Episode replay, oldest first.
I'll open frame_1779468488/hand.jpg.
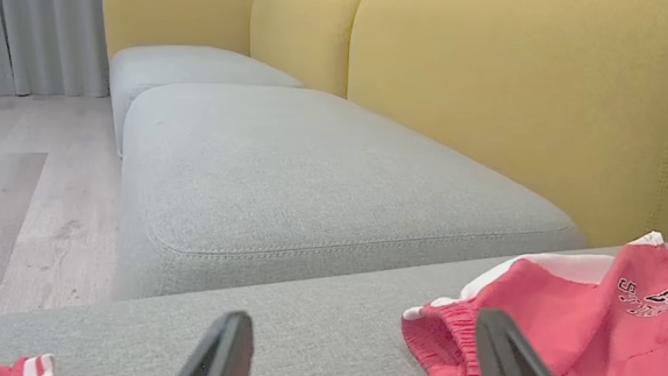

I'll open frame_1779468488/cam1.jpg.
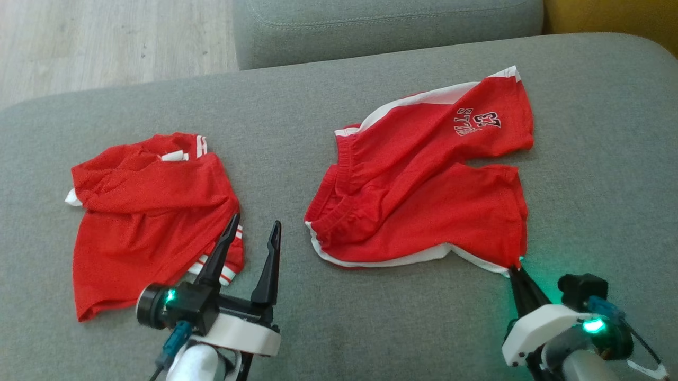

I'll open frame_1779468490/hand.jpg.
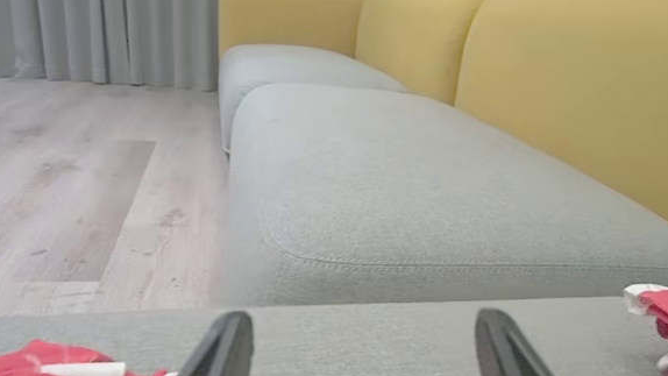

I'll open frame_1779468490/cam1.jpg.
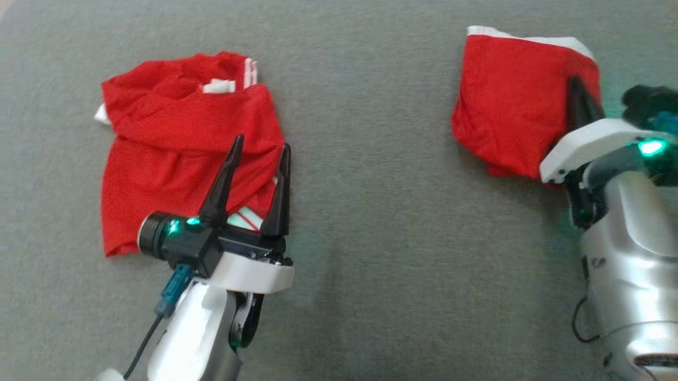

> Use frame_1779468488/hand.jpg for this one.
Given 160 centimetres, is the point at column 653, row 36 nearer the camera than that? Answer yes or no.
yes
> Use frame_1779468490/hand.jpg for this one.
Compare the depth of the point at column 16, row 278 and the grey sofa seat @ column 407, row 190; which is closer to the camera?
the grey sofa seat @ column 407, row 190
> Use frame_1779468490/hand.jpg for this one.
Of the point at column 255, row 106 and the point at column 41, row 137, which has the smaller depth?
the point at column 255, row 106
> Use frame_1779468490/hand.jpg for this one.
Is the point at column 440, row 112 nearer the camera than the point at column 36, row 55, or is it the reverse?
the point at column 440, row 112
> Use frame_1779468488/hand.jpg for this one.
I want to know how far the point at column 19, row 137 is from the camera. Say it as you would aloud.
two hundred thirty-four centimetres
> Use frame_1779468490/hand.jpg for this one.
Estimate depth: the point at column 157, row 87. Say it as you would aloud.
three hundred thirty-seven centimetres
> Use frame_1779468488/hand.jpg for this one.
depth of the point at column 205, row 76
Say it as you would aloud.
one hundred seventy-three centimetres
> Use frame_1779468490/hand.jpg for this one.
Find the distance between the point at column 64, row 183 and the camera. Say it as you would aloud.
one hundred sixty-nine centimetres
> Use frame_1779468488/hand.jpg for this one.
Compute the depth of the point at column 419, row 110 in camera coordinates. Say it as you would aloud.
one hundred twenty-six centimetres
